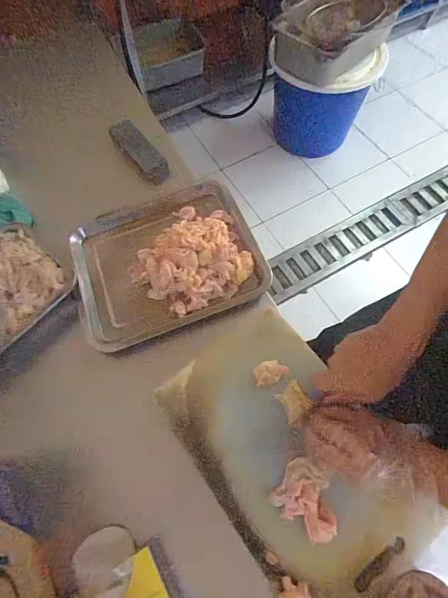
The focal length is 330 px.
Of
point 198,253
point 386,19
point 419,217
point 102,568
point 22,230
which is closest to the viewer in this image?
point 102,568

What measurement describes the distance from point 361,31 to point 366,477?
1.512m

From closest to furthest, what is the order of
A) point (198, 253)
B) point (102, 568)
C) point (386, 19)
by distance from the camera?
point (102, 568) → point (198, 253) → point (386, 19)

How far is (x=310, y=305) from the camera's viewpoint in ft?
4.689

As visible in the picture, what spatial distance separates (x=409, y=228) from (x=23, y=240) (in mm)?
1597

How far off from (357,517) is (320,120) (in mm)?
1868

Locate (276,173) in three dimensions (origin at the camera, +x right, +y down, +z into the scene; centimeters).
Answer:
(29.4, -70.4, 184.5)

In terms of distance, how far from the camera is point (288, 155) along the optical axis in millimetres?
1859

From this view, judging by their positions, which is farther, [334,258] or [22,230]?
[334,258]

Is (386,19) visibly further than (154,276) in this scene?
Yes

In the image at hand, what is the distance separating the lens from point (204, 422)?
0.456 metres

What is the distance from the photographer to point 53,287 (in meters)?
0.522

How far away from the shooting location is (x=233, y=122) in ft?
6.482

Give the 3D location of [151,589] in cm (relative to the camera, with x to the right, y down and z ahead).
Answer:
(-8.3, 33.5, 37.8)

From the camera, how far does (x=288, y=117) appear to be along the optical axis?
171.0 cm

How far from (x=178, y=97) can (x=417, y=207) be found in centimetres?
132.8

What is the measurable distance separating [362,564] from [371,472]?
117 millimetres

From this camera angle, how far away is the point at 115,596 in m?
0.368

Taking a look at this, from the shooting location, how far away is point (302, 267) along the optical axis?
1.479 meters

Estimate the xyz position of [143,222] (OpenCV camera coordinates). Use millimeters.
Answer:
(-146, -139, 595)

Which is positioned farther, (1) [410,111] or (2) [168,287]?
(1) [410,111]

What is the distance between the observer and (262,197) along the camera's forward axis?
1.831m

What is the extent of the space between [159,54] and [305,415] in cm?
165.6
